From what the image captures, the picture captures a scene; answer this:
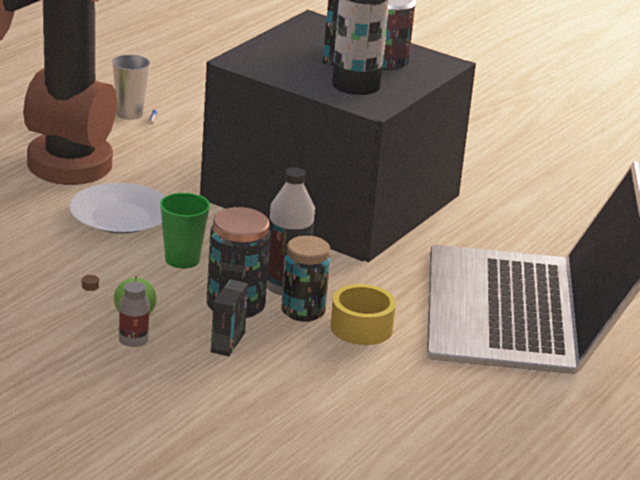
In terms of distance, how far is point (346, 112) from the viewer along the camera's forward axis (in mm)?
2787

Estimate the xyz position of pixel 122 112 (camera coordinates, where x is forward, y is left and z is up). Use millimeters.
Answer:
(3252, 349, 225)

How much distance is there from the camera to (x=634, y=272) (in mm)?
2598

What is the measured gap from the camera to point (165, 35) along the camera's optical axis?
3596 millimetres

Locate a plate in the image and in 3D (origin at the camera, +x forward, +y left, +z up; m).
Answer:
(118, 207), at (2.966, 0.325, 0.052)

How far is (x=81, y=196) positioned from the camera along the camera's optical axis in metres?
2.958

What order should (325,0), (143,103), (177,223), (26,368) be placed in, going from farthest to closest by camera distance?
(325,0), (143,103), (177,223), (26,368)

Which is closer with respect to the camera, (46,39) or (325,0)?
(46,39)

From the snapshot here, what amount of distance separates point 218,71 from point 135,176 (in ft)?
0.921

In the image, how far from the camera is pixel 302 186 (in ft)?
8.902

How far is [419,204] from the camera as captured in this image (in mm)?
2973

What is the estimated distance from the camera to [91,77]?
2984 millimetres

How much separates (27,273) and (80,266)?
8.2 centimetres

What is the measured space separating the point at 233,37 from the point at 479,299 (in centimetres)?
104.5

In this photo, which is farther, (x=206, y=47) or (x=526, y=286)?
(x=206, y=47)

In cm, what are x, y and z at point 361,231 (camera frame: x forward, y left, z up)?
(286.0, -6.4, 1.3)

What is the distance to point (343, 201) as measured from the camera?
2857mm

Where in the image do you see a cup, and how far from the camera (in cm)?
(183, 228), 277.6 cm

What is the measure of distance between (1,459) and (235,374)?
37.2 centimetres
